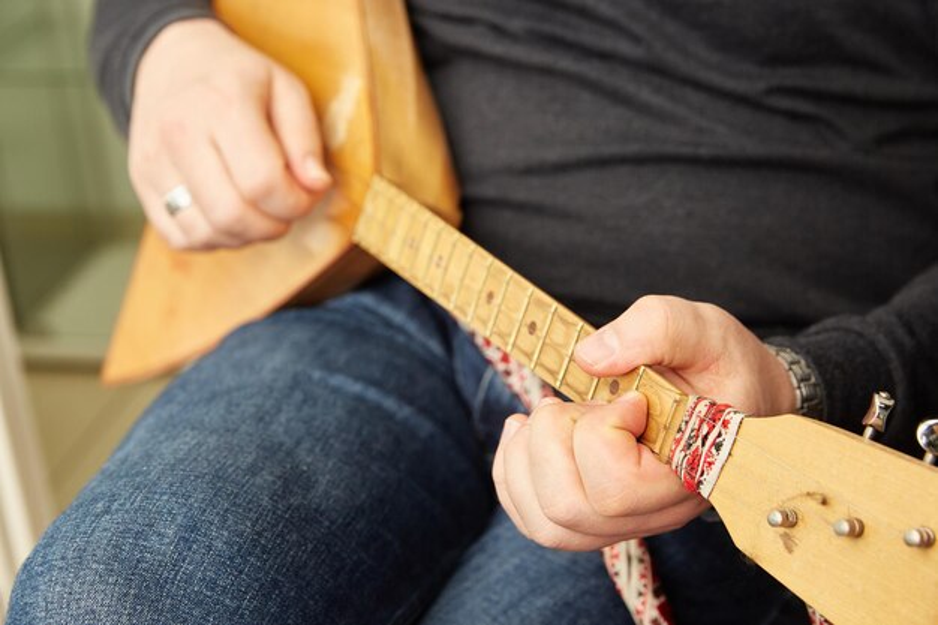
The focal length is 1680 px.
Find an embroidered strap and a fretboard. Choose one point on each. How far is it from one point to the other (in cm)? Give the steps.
Embroidered strap: at (704, 442), depth ≈ 75.1 cm
Fretboard: at (501, 305), depth ≈ 87.9 cm
Gap in the image plane ≈ 10.8 cm
Depth gap = 87.9 − 75.1 = 12.8 cm
Distance = √(gap in the image plane² + depth gap²) = √(10.8² + 12.8²) = 16.7 cm
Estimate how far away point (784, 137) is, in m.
1.004
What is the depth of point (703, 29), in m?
1.004
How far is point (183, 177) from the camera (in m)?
1.037
